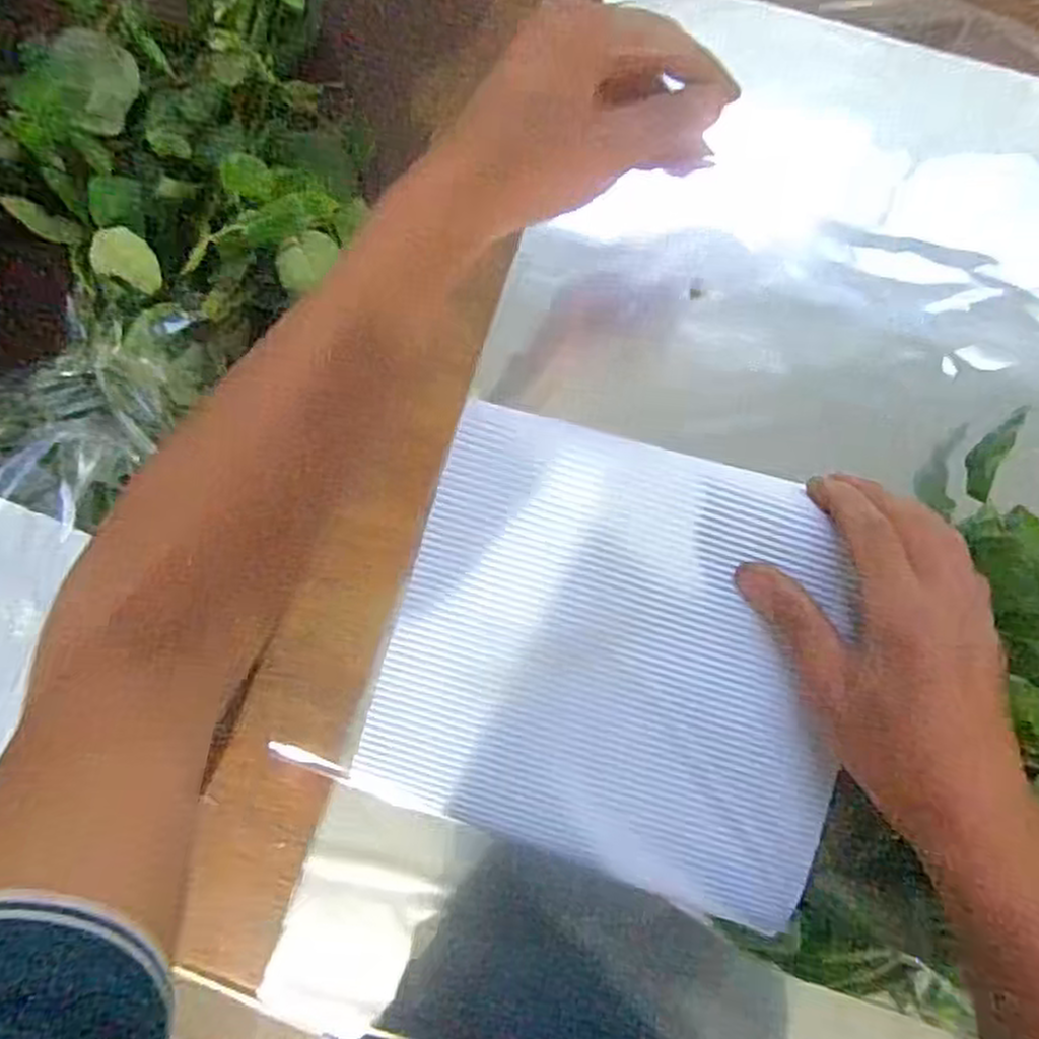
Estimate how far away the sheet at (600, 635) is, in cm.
35.2
